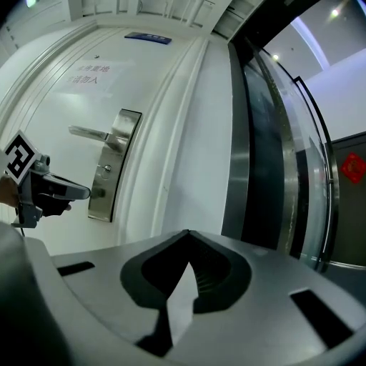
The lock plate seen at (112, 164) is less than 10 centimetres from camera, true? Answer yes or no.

no

